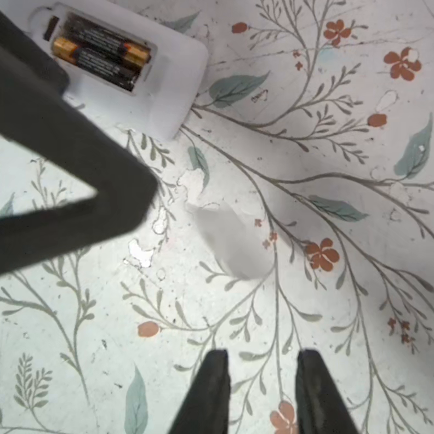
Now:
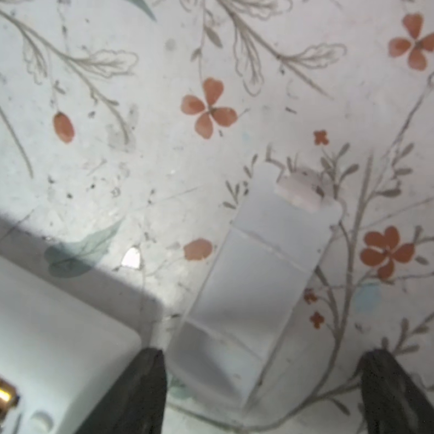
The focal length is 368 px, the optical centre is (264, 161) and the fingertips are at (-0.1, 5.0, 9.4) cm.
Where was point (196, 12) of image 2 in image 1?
out of view
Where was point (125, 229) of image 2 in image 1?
[201, 16]
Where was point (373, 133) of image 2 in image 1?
out of view
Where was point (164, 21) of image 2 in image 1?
out of view
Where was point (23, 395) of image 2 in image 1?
[155, 52]
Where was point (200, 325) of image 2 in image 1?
[236, 67]
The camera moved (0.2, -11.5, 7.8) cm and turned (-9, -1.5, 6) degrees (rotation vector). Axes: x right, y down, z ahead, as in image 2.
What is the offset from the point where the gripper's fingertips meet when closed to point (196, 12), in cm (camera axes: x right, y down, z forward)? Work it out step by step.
In image 1: out of view, so can't triangulate
Depth ≈ 9.7 cm
Right of the camera ≈ -1.8 cm
Down from the camera ≈ -3.7 cm
Offset = (right, down, depth) − fingertips = (-1.8, -3.7, 9.7) − (-0.1, 5.0, 9.4) = (-1.7, -8.7, 0.3) cm
Between the fingers? no
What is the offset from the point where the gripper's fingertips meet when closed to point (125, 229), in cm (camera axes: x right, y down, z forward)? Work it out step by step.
In image 1: (201, 16)
Lens distortion: small
With the camera's turn undone = (201, 16) rotated by (9, 1.5, -6) degrees = (187, -47)
Disparity in y = -47 − 229 = -276 px
Pixels from centre = -47 − 161 = -208 px
Depth = (focal length × move down − pixels from centre × move ahead) / disparity = (368 × (-11.5) − (-208) × 7.8) / (-276) = (-4232 − (-1622.4)) / (-276) = -2609.6 / (-276) = 9.5 cm
Right of the camera = (x − centre x) × depth / focal length = (125 − 264) × 9.5 / 368 = -3.6 cm
Down from the camera = (y − centre y) × depth / focal length = (229 − 161) × 9.5 / 368 = 1.8 cm
Offset = (right, down, depth) − fingertips = (-3.6, 1.8, 9.5) − (-0.1, 5.0, 9.4) = (-3.5, -3.2, 0.1) cm
Between the fingers? no
